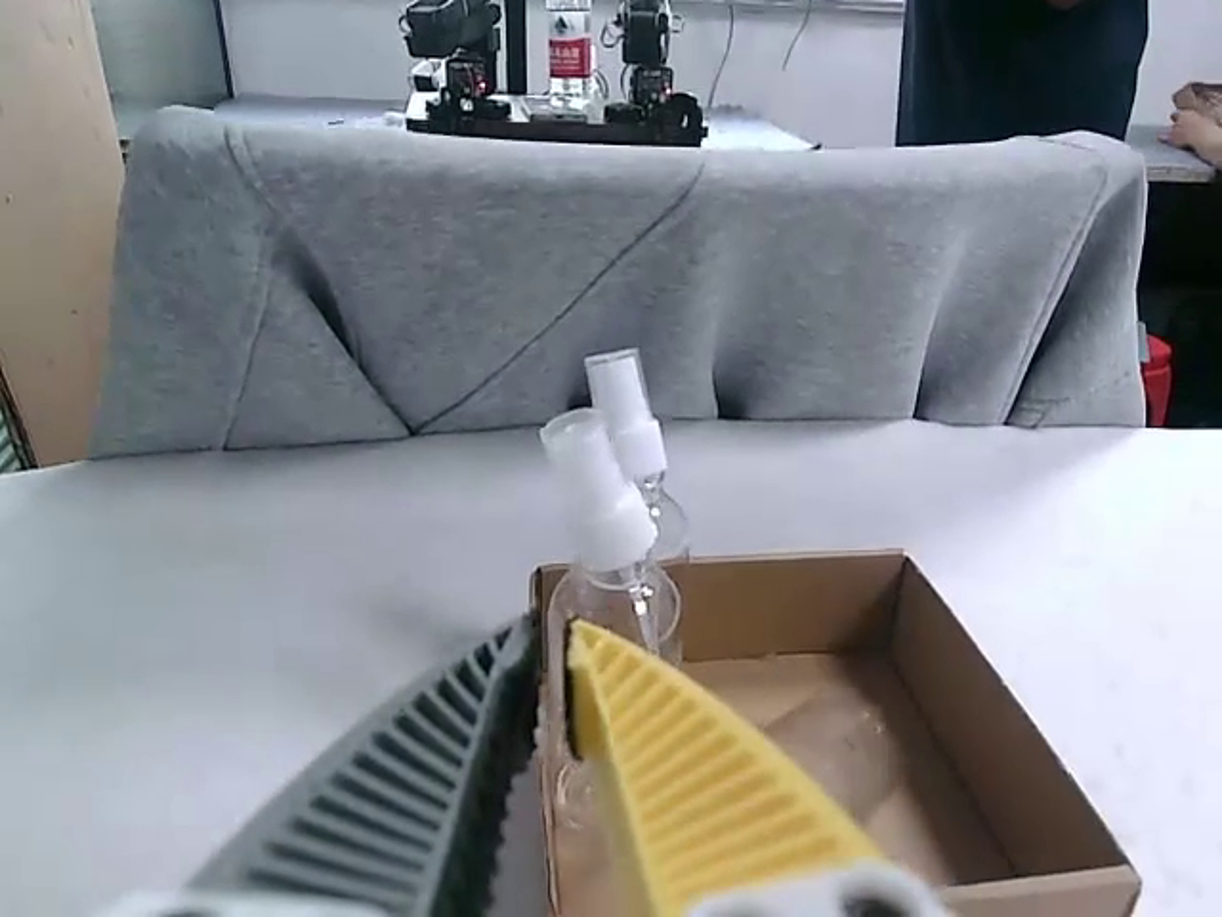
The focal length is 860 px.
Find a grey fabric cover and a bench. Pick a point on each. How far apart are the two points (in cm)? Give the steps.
Grey fabric cover: at (571, 268), depth ≈ 37.2 cm
Bench: at (230, 572), depth ≈ 40.4 cm
Offset across the image ≈ 21.0 cm
Depth offset = 40.4 − 37.2 = 3.2 cm
Distance = √(offset across the image² + depth offset²) = √(21.0² + 3.2²) = 21.2 cm
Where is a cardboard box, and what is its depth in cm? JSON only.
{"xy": [993, 767], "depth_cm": 29.3}
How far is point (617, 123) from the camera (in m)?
1.080
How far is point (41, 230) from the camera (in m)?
0.927
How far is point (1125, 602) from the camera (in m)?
0.401
